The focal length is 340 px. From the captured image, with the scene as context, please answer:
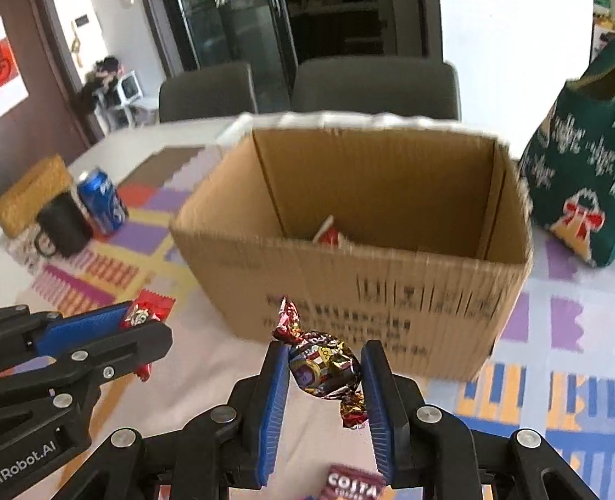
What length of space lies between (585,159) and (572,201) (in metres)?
0.048

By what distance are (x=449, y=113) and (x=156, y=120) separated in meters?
1.788

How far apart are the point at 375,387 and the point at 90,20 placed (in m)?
2.581

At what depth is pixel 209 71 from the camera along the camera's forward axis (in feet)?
2.839

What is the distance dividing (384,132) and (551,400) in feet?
0.888

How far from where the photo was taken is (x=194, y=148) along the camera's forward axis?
698mm

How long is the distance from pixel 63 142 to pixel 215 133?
1.902 metres

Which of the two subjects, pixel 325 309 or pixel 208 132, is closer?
pixel 325 309

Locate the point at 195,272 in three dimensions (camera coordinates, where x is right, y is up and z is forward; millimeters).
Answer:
(-85, -17, 246)

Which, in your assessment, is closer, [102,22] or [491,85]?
[491,85]

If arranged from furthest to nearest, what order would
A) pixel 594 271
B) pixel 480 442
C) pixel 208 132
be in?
pixel 208 132 → pixel 594 271 → pixel 480 442

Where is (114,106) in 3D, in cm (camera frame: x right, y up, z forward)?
(-125.0, 92.5, 178.1)

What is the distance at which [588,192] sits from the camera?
0.249m

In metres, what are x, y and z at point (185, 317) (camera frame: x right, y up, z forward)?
(-0.136, -0.075, 0.356)

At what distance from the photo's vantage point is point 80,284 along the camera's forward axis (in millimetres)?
442

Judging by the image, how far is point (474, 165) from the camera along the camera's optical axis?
25.2 centimetres

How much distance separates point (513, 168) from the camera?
0.196m

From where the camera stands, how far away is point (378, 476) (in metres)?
0.207

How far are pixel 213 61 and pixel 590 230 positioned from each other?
6.505 feet

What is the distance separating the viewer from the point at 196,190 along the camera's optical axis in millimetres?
248

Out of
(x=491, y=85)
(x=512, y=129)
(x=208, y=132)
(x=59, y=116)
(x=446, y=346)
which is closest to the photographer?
(x=446, y=346)

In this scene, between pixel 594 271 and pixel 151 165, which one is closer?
pixel 594 271

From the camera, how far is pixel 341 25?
2.784 m
